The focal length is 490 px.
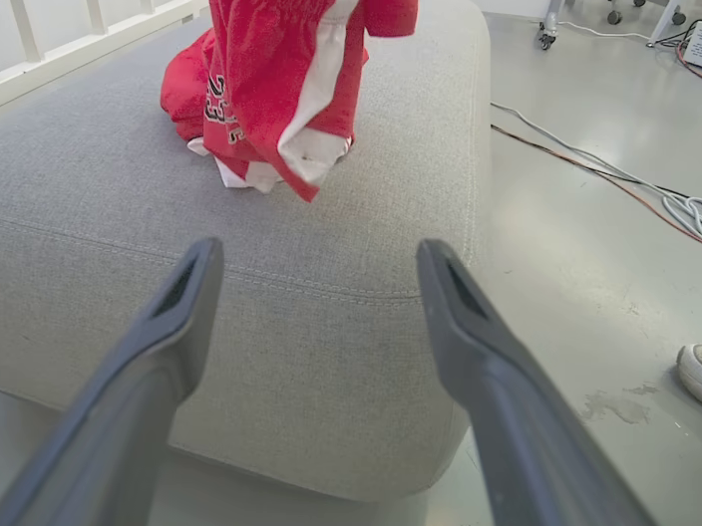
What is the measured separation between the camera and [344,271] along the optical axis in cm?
34.8

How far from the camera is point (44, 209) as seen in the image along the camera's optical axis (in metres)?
0.36

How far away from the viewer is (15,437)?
54.0cm

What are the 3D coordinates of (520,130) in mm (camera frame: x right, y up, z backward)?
(463, 369, -1366)

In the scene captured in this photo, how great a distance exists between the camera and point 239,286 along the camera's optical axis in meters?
0.34

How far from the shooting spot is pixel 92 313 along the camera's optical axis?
0.36 m

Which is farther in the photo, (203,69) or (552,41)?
(552,41)

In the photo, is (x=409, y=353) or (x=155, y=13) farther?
(x=155, y=13)

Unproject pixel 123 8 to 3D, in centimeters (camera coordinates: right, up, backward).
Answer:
(-53.3, 59.8, -105.0)

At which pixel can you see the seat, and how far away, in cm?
(114, 183), 37.8 cm

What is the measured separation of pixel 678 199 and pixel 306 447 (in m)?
1.11

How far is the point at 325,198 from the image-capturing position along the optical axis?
15.04 inches

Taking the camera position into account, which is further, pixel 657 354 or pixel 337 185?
pixel 657 354

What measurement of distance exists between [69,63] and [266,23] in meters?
0.82

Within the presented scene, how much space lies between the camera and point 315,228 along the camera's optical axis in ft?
1.19

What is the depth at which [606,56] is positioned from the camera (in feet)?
6.75

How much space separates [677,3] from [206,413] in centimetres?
276.4

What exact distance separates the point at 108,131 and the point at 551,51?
207.5cm
